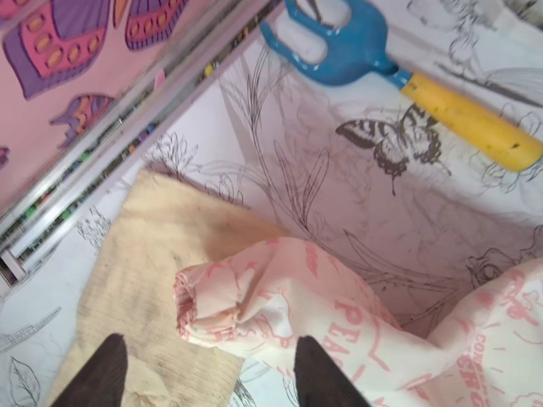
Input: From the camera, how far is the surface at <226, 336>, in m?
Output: 0.172 m
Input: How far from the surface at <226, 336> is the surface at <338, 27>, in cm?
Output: 24.2 cm
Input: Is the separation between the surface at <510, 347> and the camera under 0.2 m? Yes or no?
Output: No
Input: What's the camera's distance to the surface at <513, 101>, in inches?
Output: 10.9 in
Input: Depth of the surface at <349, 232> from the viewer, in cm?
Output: 25.9 cm
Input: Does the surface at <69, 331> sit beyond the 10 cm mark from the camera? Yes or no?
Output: Yes
